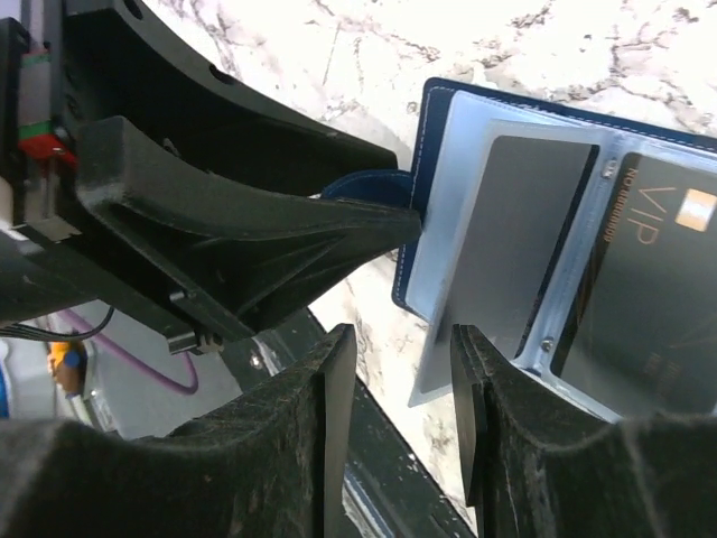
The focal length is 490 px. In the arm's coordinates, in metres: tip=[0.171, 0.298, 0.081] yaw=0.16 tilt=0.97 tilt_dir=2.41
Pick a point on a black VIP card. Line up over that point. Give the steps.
Black VIP card: at (705, 232)
Going straight down, the gripper lands at: (429, 324)
Offset right in the image ≈ 0.067 m
Offset up in the image ≈ 0.031 m
Image right, in the arm's axes = (cos(yaw), sin(yaw)) = (cos(0.16), sin(0.16)) = (0.987, 0.159)
Image up, in the arm's axes = (-sin(yaw), cos(yaw)) = (-0.159, 0.987)
Move = offset right * image right + offset up * image up = 0.067 * (0.987, 0.159) + 0.031 * (-0.159, 0.987) = (0.061, 0.041) m
Target = tip + move = (0.171, 0.298) + (0.061, 0.041) = (0.232, 0.339) m
Distance to move = sqrt(0.061^2 + 0.041^2) = 0.073 m
Lined up before the move (within 0.02 m)? 0.073 >= 0.02, so no
